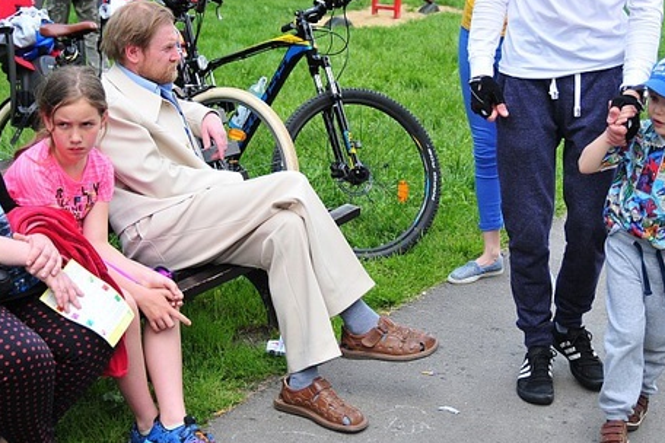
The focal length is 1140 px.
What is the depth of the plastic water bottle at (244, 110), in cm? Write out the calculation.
Endpoints: (265, 76), (238, 126)
True size ≈ 28.1 cm
Size in the image = √((265 - 238)² + (126 - 76)²) = 57 px
Distance = focal length · true size / size in the image = 1140 · 28.1 / 57 = 562.0 cm
